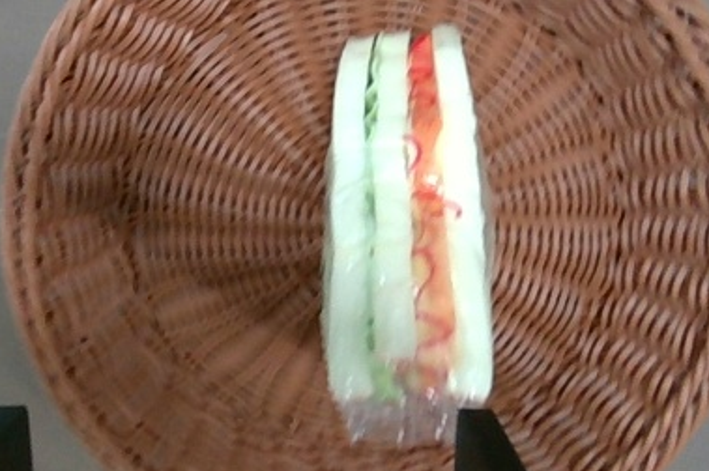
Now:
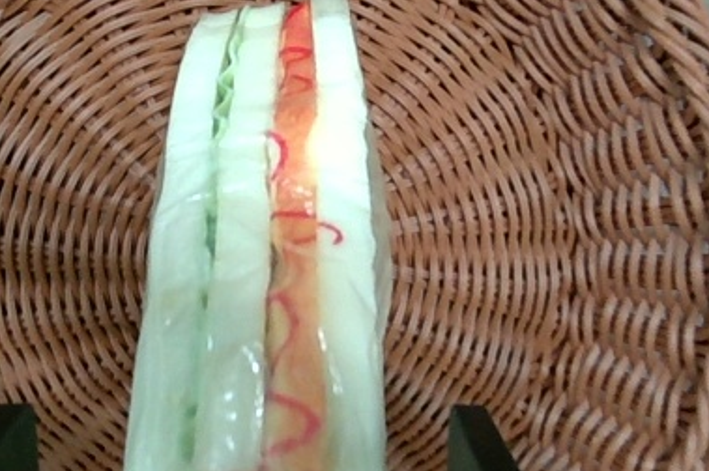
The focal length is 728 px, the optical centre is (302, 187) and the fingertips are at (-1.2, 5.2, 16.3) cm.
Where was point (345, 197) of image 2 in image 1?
[463, 185]
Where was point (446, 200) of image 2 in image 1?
[524, 181]
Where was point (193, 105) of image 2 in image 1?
[349, 114]
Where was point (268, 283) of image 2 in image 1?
[412, 241]
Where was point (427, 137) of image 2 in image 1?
[512, 133]
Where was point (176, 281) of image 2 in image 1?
[353, 239]
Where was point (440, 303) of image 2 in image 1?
[516, 258]
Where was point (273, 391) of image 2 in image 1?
[420, 310]
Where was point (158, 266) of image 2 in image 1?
[339, 229]
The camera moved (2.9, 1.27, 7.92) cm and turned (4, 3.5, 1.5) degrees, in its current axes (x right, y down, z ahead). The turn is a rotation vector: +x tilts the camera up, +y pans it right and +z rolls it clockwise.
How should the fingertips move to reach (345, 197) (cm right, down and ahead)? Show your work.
Match in image 1: (463, 185)
Lens distortion: small
Corrected for the turn = (463, 185) rotated by (-4, -3.5, -1.5) degrees = (418, 232)
Disparity in x = 418 - 345 = 73 px
Pixels from centre = 418 - 302 = 116 px
Depth = (focal length * move right - pixels from centre * move ahead) / disparity = (728 * 2.9 - 116 * 7.92) / 73 = (2111.2 - 918.72) / 73 = 1192.48 / 73 = 16.3 cm
Right of the camera = (x - centre x) * depth / focal length = (345 - 302) * 16.3 / 728 = 1.0 cm
Down from the camera = (y - centre y) * depth / focal length = (197 - 187) * 16.3 / 728 = 0.2 cm
From the fingertips = (right, down, depth) - fingertips = (1.0, 0.2, 16.3) - (-1.2, 5.2, 16.3) = (2.2, -5.0, 0.0) cm
Would the fingertips close on that exact spot? no
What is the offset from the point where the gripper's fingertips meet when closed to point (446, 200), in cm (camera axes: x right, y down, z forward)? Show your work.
Match in image 1: (524, 181)
Lens distortion: small
Corrected for the turn = (524, 181) rotated by (-4, -3.5, -1.5) degrees = (477, 226)
Disparity in x = 477 - 446 = 31 px
Pixels from centre = 477 - 302 = 175 px
Depth = (focal length * move right - pixels from centre * move ahead) / disparity = (728 * 2.9 - 175 * 7.92) / 31 = (2111.2 - 1386) / 31 = 725.2 / 31 = 23.4 cm
Right of the camera = (x - centre x) * depth / focal length = (446 - 302) * 23.4 / 728 = 4.6 cm
Down from the camera = (y - centre y) * depth / focal length = (200 - 187) * 23.4 / 728 = 0.4 cm
From the fingertips = (right, down, depth) - fingertips = (4.6, 0.4, 23.4) - (-1.2, 5.2, 16.3) = (5.8, -4.8, 7.1) cm
Would the fingertips close on that exact spot? no
